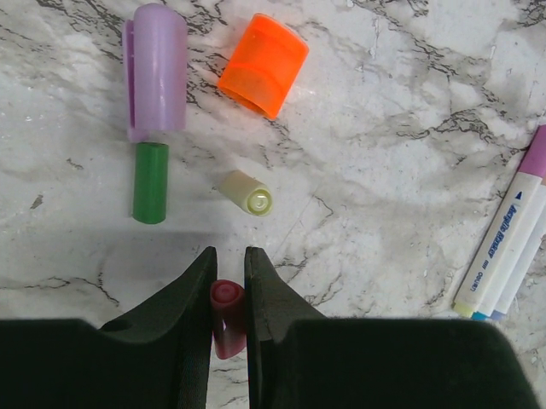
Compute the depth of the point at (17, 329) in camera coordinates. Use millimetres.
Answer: roughly 32 millimetres
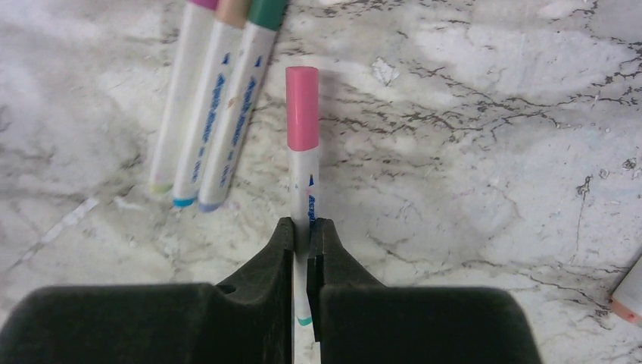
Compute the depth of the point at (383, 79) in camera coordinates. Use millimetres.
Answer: roughly 137 millimetres
